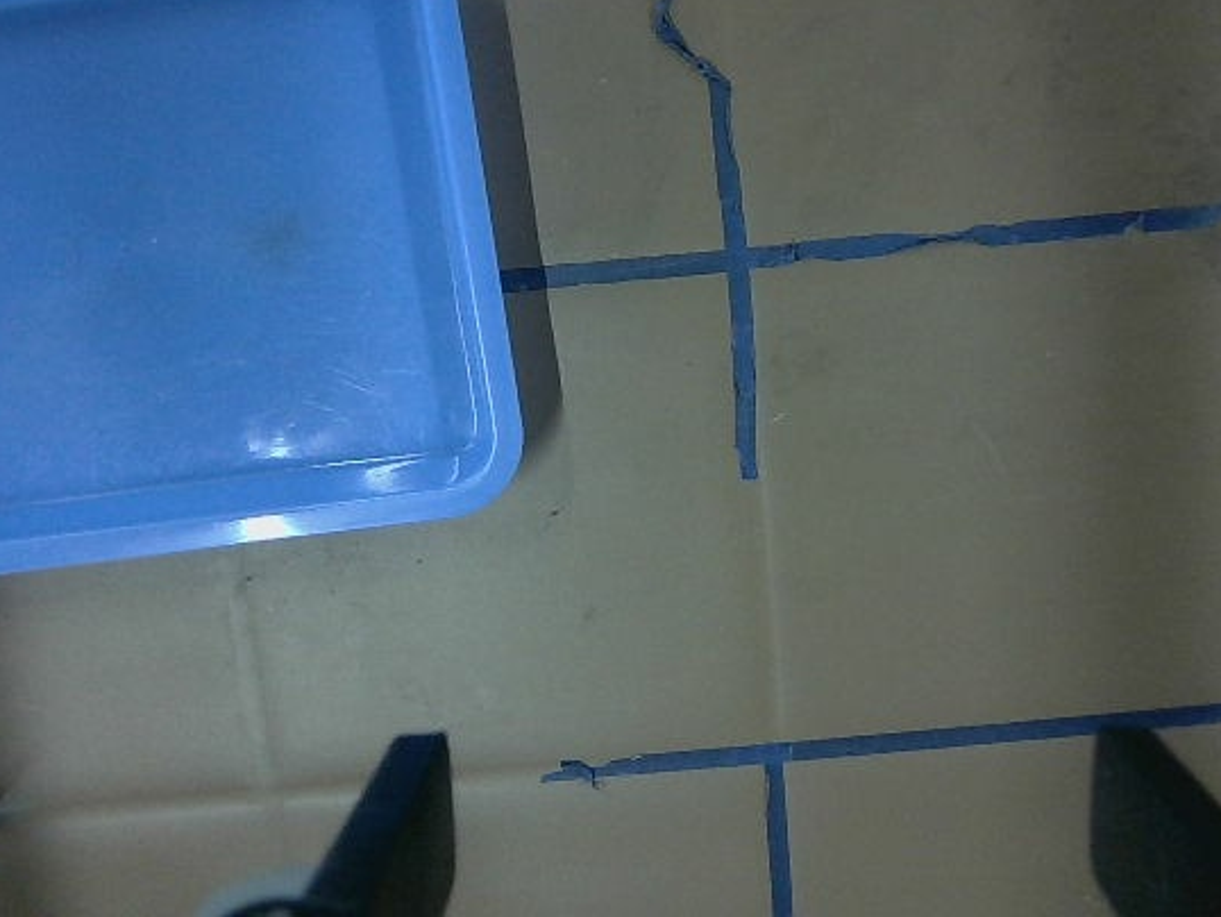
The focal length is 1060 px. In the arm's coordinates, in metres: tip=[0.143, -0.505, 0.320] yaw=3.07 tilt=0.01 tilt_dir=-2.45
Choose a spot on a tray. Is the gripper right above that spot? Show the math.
Tray: at (207, 214)
Where the gripper would land: (710, 425)
Error right in the image: about -0.220 m
Error up in the image: about 0.100 m
Image right, in the arm's axes = (cos(yaw), sin(yaw)) = (cos(3.07), sin(3.07)) = (-0.997, 0.072)
Image up, in the arm's axes = (-sin(yaw), cos(yaw)) = (-0.072, -0.997)
Move = error right * image right + error up * image up = -0.220 * (-0.997, 0.072) + 0.100 * (-0.072, -0.997) = (0.212, -0.116) m
Goal = tip + move = (0.143, -0.505) + (0.212, -0.116) = (0.355, -0.621) m
Distance to move = sqrt(0.212^2 + (-0.116)^2) = 0.242 m
Lined up (within 0.02 m)? 0.242 >= 0.02, so no
